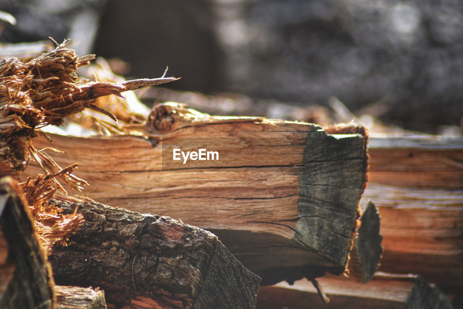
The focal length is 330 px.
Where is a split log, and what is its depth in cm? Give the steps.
Pixel: (237, 190)
Edge pixels: (35, 141), (357, 211)
Apparent size = √((357 − 35)² + (211 − 141)²) = 330 px
True size ≈ 30.0 cm
Depth = focal length × true size ÷ apparent size = 330 × 30.0 ÷ 330 = 30.0 cm
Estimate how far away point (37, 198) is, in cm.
24.2
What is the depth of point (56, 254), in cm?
25.9
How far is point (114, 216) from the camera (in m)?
0.267
